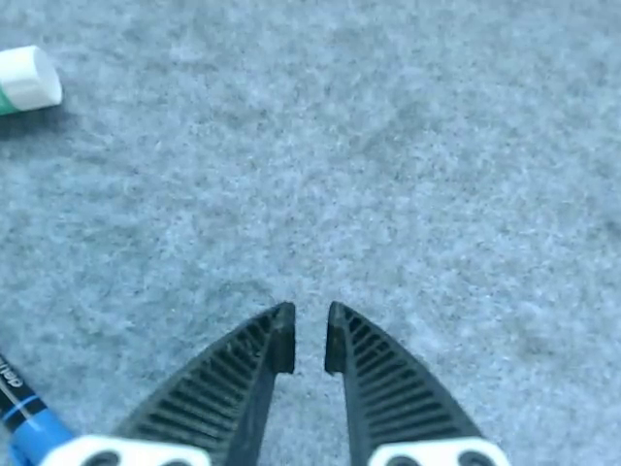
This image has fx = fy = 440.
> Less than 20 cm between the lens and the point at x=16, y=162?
Yes.
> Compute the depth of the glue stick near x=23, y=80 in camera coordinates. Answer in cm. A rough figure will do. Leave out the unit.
14
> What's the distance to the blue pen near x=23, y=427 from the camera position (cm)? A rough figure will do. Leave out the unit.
13
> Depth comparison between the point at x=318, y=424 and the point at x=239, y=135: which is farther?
point at x=239, y=135
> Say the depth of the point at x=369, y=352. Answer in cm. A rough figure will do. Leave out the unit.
10
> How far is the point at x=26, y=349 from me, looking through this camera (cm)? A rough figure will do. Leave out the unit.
14
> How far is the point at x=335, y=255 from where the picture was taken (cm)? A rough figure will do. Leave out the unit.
15
